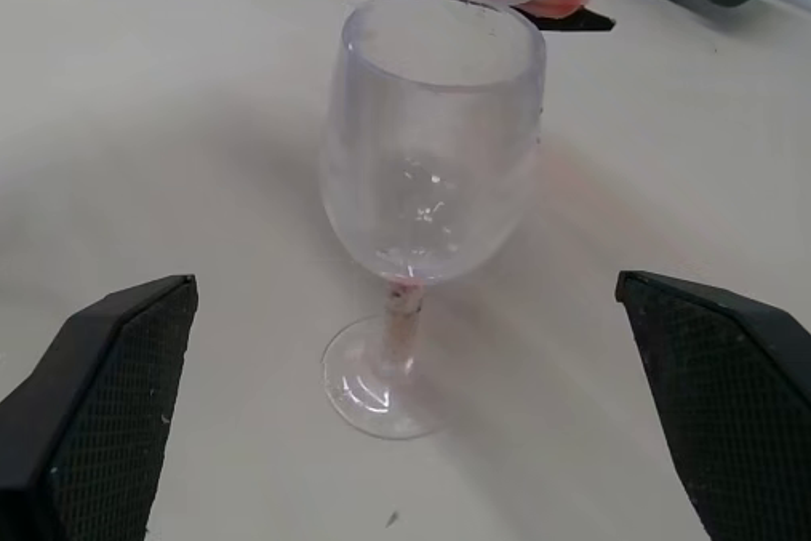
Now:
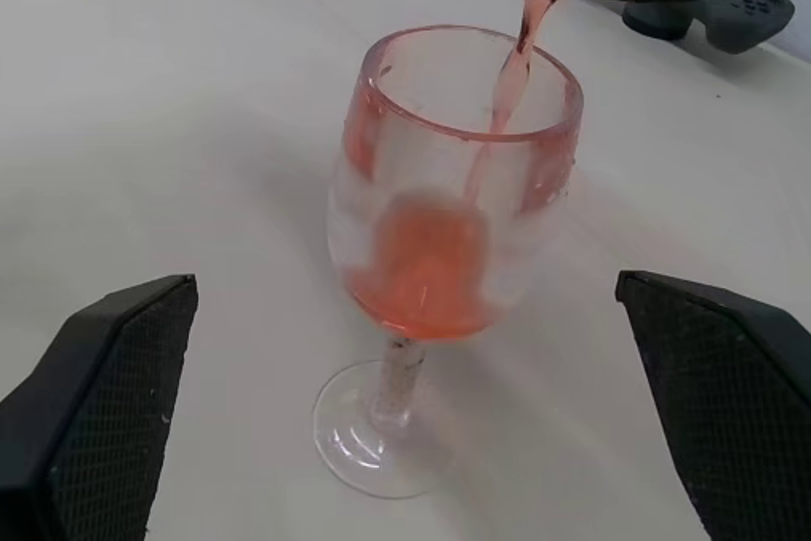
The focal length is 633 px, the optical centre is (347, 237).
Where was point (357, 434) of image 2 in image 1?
[364, 383]
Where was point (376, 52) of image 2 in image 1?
[355, 19]
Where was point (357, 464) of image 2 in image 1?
[365, 410]
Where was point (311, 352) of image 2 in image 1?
[319, 310]
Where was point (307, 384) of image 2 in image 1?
[317, 340]
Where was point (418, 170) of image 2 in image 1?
[401, 126]
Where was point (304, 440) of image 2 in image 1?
[315, 390]
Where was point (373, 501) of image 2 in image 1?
[381, 442]
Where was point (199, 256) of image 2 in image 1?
[210, 226]
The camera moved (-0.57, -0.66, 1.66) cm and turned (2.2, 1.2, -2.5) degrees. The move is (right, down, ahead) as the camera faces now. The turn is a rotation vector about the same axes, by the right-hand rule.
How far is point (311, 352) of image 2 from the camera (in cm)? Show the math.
Same point in image 1: (319, 310)
Lens distortion: small
Corrected for the turn = (319, 310) rotated by (-2.2, -1.2, 2.5) degrees = (302, 333)
Disparity in y = 333 - 352 = -19 px
Pixels from centre = 333 - 237 = 96 px
Depth = (focal length * move down - pixels from centre * move ahead) / disparity = (633 * (-0.66) - 96 * 1.66) / (-19) = (-417.78 - 159.36) / (-19) = -577.14 / (-19) = 30.4 cm
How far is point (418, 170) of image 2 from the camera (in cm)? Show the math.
Same point in image 1: (401, 126)
Lens distortion: small
Corrected for the turn = (401, 126) rotated by (-2.2, -1.2, 2.5) degrees = (392, 153)
Disparity in x = 392 - 418 = -26 px
Pixels from centre = 392 - 347 = 45 px
Depth = (focal length * move right - pixels from centre * move ahead) / disparity = (633 * (-0.57) - 45 * 1.66) / (-26) = (-360.81 - 74.7) / (-26) = -435.51 / (-26) = 16.8 cm
